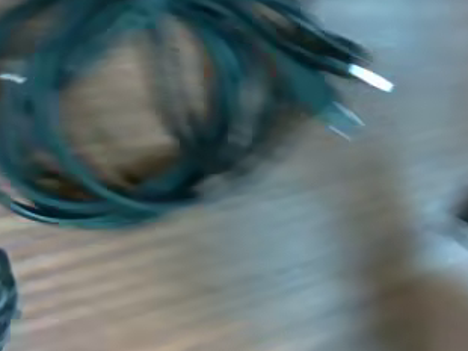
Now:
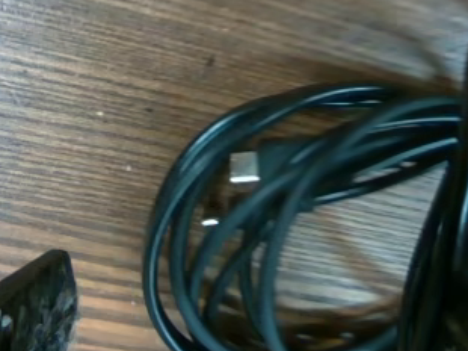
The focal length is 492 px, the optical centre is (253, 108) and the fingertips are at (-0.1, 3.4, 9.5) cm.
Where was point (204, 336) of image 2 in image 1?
[43, 199]
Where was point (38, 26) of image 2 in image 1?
out of view
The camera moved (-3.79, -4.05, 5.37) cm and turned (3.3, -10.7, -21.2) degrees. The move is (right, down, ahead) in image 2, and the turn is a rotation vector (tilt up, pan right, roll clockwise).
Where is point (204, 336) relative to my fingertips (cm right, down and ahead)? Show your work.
Same point in image 1: (43, 199)
Lens distortion: small
Corrected for the turn = (43, 199) rotated by (-3.3, 10.7, 21.2) degrees = (120, 160)
Shift in y = 160 - 336 = -176 px
Pixels from centre = 160 - 108 = 52 px
Depth = (focal length * move down - pixels from centre * move ahead) / shift = (492 * (-4.05) - 52 * 5.37) / (-176) = (-1992.6 - 279.24) / (-176) = -2271.84 / (-176) = 12.9 cm
Right of the camera = (x - centre x) * depth / focal length = (204 - 253) * 12.9 / 492 = -1.3 cm
Down from the camera = (y - centre y) * depth / focal length = (336 - 108) * 12.9 / 492 = 6.0 cm
Offset = (right, down, depth) - fingertips = (-1.3, 6.0, 12.9) - (-0.1, 3.4, 9.5) = (-1.2, 2.6, 3.4) cm
Between the fingers? no
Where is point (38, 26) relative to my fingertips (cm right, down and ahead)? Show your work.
Same point in image 1: out of view, so can't triangulate
Depth by eye ~ 10.7 cm
Right of the camera = (x - centre x) * depth / focal length = (38 - 253) * 10.7 / 492 = -4.7 cm
Down from the camera = (y - centre y) * depth / focal length = (26 - 108) * 10.7 / 492 = -1.8 cm
Offset = (right, down, depth) - fingertips = (-4.7, -1.8, 10.7) - (-0.1, 3.4, 9.5) = (-4.6, -5.2, 1.2) cm
Between the fingers? no
